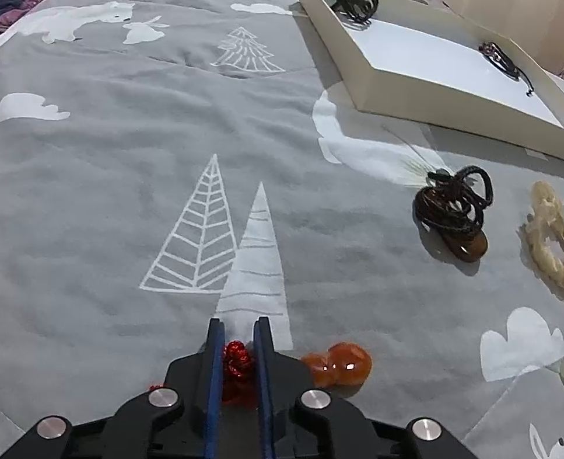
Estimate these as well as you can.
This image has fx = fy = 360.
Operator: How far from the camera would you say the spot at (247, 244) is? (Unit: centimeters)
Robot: Looks like 15.3 centimeters.
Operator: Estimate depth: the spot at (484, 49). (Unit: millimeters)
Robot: I'd estimate 397 millimeters.
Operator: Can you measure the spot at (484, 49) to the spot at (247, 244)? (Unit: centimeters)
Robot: Approximately 46.4 centimeters.
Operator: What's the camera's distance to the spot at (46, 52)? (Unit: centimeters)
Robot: 22.8 centimeters or so.
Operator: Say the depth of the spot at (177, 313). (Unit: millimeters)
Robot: It's 128 millimeters away.
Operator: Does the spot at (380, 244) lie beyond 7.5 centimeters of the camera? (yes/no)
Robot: Yes
